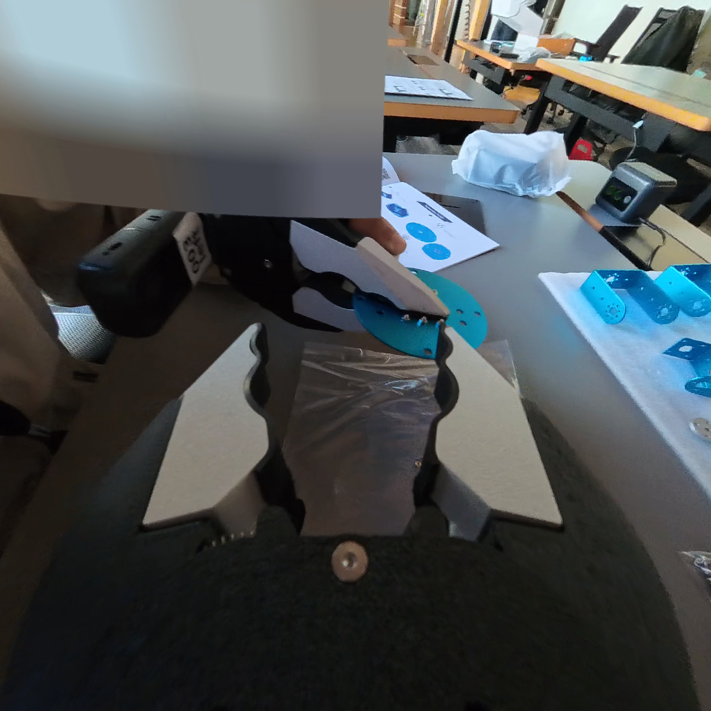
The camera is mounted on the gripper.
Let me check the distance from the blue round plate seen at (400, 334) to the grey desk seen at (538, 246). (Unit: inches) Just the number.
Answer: 13.9
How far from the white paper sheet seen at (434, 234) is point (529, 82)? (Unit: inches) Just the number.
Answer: 185.7
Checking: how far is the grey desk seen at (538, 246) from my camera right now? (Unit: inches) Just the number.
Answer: 15.7
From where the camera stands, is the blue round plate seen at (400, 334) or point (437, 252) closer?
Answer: blue round plate seen at (400, 334)
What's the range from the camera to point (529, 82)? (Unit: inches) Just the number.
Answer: 136.8
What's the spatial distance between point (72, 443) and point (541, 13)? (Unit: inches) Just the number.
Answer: 242.5
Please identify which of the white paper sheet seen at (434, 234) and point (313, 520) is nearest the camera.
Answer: point (313, 520)
